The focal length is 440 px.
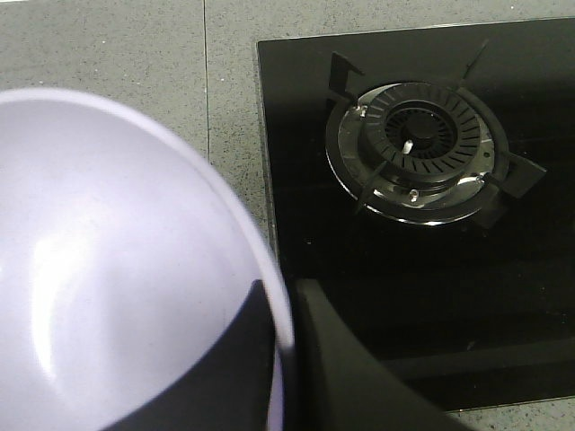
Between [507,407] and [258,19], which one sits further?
[258,19]

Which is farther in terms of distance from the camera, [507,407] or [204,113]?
[204,113]

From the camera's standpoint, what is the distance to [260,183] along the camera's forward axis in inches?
17.33

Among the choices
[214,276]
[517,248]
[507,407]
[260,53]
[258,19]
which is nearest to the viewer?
[214,276]

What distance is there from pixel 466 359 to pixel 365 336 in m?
0.08

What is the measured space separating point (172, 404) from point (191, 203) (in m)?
0.08

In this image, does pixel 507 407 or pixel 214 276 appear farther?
pixel 507 407

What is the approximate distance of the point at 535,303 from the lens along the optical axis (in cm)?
37.7

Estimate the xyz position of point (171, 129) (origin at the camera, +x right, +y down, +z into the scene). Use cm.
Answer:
(-12.5, -7.8, 47.2)

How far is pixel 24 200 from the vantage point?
0.15 meters

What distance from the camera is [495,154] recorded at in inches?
17.13

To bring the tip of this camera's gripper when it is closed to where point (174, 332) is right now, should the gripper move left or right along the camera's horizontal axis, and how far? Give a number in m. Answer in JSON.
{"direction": "left", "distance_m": 0.039}

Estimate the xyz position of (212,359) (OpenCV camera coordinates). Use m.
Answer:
(-0.013, 0.028, 0.079)

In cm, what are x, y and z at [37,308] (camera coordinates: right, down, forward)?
(-8.9, 3.7, 15.9)

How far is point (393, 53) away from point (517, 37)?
0.494 ft

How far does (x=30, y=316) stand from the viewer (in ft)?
0.52

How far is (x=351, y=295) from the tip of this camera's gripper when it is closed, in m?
0.27

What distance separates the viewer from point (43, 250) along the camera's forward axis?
15.8 centimetres

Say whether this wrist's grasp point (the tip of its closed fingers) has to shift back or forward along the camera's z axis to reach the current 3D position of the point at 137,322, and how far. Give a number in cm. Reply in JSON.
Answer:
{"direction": "forward", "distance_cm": 3.5}

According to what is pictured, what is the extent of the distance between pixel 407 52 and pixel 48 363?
48.4 centimetres

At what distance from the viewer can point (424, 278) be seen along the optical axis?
0.39 meters

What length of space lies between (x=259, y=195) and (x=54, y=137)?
0.986 feet

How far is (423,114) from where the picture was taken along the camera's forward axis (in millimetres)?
435

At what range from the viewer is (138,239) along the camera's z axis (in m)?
0.15

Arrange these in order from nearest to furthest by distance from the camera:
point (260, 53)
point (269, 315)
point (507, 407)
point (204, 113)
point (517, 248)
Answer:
point (269, 315) < point (507, 407) < point (517, 248) < point (204, 113) < point (260, 53)

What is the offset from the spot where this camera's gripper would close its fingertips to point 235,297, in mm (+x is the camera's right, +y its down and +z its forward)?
(-17, 0, 21)

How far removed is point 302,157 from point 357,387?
0.39 m
